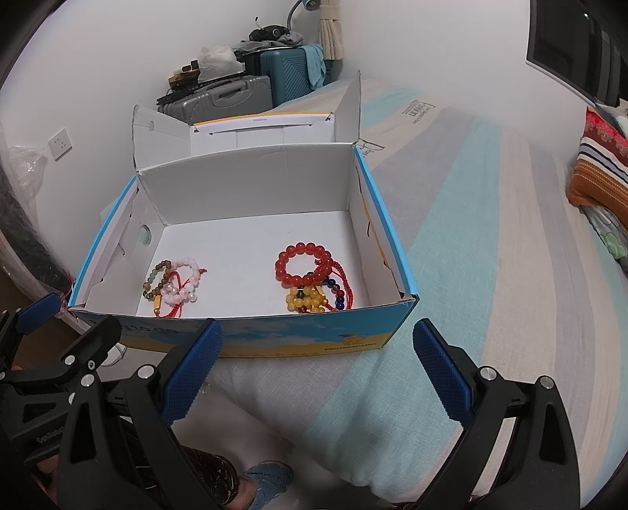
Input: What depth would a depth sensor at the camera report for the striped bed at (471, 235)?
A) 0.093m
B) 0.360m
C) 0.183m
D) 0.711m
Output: B)
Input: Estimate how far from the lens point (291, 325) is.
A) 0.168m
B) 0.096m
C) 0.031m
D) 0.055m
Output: A)
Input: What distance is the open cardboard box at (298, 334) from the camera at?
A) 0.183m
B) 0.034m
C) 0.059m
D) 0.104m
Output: A)
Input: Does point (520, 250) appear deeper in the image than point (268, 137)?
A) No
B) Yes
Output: A)
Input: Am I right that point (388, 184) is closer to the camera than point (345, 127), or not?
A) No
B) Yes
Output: A)
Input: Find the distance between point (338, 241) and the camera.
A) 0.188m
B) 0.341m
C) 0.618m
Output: B)
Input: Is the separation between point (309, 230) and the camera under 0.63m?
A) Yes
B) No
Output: A)
